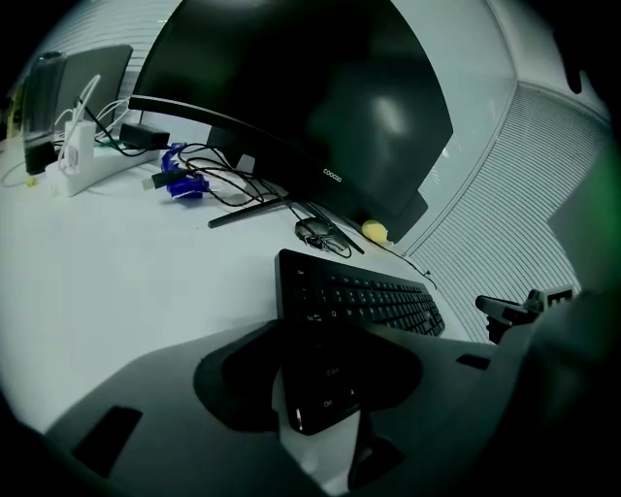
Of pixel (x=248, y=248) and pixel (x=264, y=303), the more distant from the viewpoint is pixel (x=248, y=248).
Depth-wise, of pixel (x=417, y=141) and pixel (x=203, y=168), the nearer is pixel (x=203, y=168).
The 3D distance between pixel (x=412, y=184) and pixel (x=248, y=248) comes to 17.8 inches.
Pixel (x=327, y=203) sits 17.0 inches from the camera.
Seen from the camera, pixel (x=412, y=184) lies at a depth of 13.8 inches.
